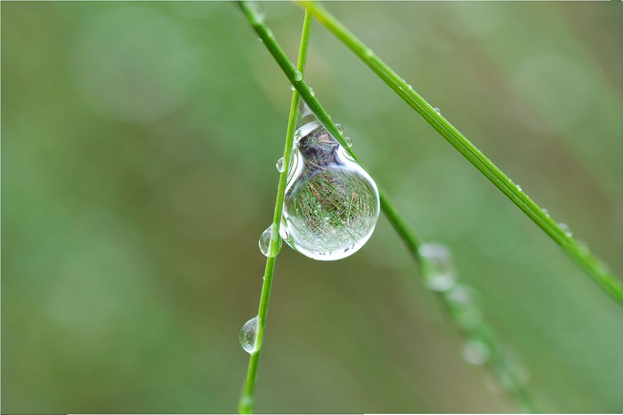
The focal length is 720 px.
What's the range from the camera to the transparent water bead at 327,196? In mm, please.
About 28 mm.

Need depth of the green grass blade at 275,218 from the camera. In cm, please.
2.5 cm.

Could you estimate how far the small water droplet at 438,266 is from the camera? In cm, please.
Around 3.1 cm.

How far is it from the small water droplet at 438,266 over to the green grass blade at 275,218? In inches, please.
About 0.4 in.

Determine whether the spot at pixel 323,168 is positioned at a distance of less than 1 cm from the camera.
no

